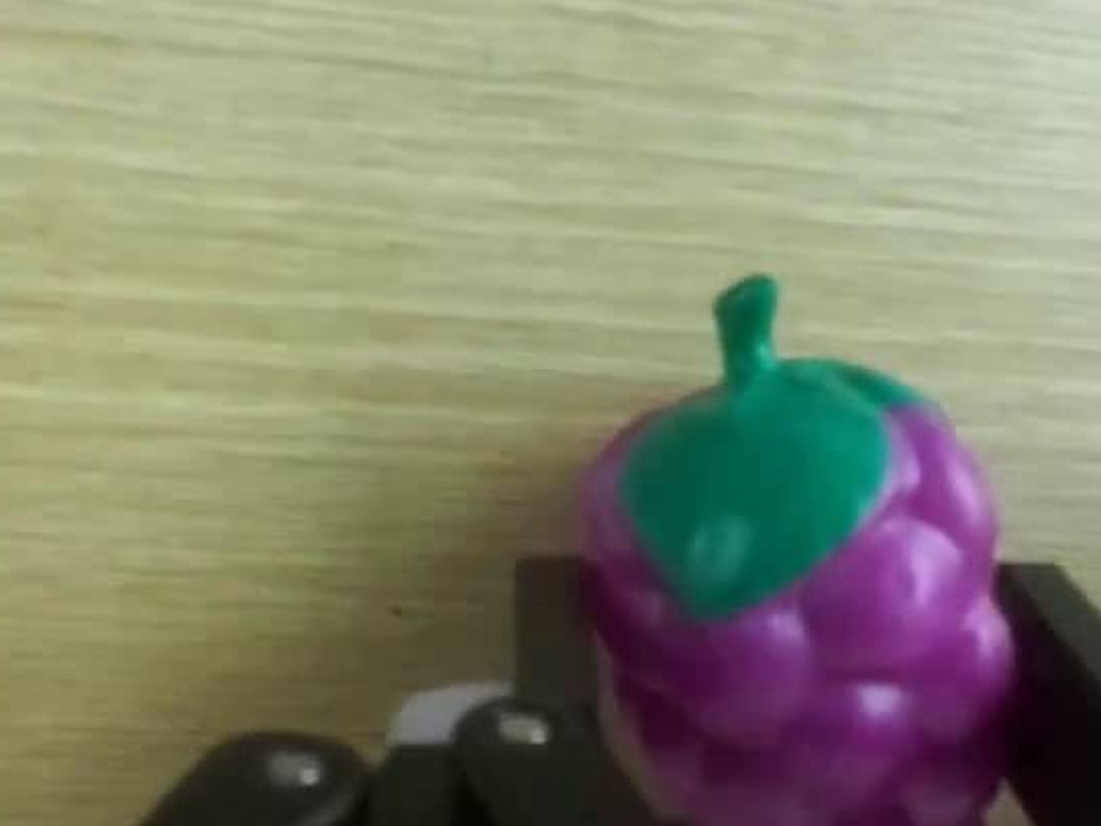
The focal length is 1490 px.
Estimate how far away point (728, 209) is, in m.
0.177
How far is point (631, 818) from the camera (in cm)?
10.7
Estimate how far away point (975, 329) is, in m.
0.184
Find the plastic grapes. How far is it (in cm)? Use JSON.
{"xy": [828, 702], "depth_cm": 13.9}
